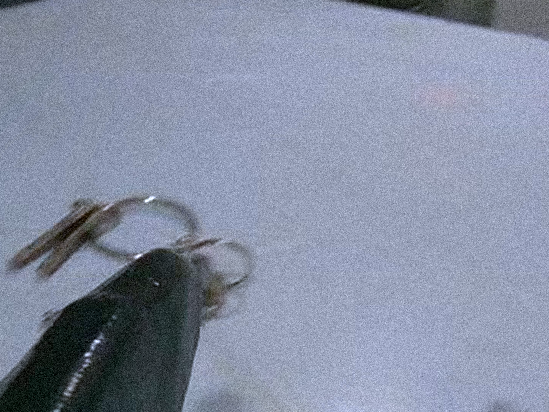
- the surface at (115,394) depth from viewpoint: 69 millimetres
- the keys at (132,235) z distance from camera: 244 millimetres
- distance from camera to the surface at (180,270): 96 millimetres
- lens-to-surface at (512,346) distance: 198 millimetres
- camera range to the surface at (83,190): 275 millimetres
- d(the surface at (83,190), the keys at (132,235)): 45 millimetres
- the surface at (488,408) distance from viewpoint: 173 millimetres
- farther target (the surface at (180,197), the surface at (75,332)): the surface at (180,197)
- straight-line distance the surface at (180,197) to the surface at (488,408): 158 millimetres
